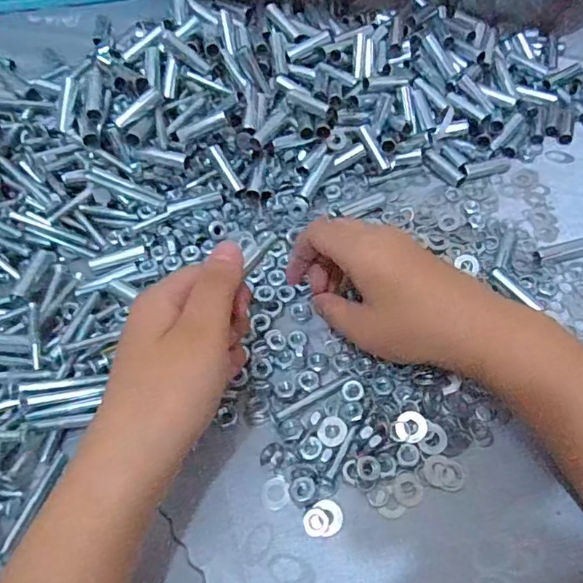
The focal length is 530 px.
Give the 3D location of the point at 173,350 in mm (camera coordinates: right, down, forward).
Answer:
(-49, 25, 229)

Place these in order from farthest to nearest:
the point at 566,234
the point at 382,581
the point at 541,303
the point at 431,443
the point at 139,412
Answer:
1. the point at 566,234
2. the point at 541,303
3. the point at 431,443
4. the point at 382,581
5. the point at 139,412

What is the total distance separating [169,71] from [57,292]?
188 millimetres

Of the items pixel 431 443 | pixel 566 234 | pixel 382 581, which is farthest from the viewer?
pixel 566 234

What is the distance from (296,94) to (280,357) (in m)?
0.217

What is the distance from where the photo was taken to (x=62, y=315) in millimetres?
351

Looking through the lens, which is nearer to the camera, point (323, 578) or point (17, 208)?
point (323, 578)

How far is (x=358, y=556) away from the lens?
259mm

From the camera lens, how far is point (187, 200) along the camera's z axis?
0.392m

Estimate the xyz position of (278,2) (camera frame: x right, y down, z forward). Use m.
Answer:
(-0.010, -0.258, 0.483)

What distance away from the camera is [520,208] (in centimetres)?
39.3

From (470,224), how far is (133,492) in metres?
0.287

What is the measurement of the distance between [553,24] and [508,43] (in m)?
0.071

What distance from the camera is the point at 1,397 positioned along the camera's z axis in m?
0.314

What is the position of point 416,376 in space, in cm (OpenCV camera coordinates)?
(7.3, 5.0, 30.5)

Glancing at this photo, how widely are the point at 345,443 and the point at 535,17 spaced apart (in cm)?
45.5

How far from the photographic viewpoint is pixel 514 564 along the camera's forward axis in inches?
9.87

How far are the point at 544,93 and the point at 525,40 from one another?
6.1 cm

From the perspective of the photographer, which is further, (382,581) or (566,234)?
(566,234)

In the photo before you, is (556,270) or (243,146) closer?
(556,270)

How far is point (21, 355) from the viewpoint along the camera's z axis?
1.076 feet

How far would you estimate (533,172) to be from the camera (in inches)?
16.32

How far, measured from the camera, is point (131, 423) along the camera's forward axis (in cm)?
21.4
